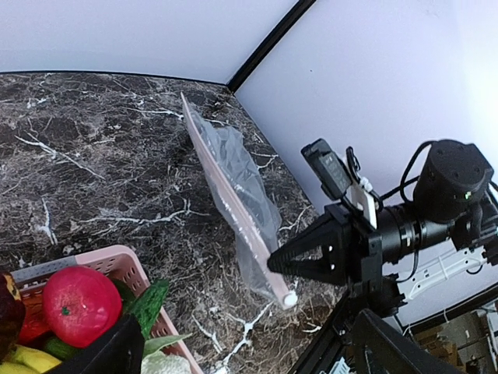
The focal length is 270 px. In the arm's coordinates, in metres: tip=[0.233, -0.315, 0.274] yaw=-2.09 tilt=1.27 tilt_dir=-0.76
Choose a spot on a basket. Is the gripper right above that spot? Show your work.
Basket: pixel (118, 261)
Spot straight below the gripper: (111, 359)
Error right in the image ≈ -0.027 m (measured in the arm's xy plane; from this camera angle, the point appears right of the landing spot)
Error up in the image ≈ 0.101 m
Image right, in the arm's axes = (cos(yaw), sin(yaw)) = (cos(-2.09), sin(-2.09)) = (-0.496, -0.868)
Image up, in the arm's axes = (-sin(yaw), cos(yaw)) = (0.868, -0.496)
Move = error right * image right + error up * image up = -0.027 * (-0.496, -0.868) + 0.101 * (0.868, -0.496) = (0.101, -0.027) m
Goal = tip + move = (0.233, -0.315) + (0.101, -0.027) = (0.334, -0.342) m
Distance to move = sqrt(0.101^2 + (-0.027)^2) = 0.105 m
Lined up (within 0.02 m)? 0.105 >= 0.02, so no
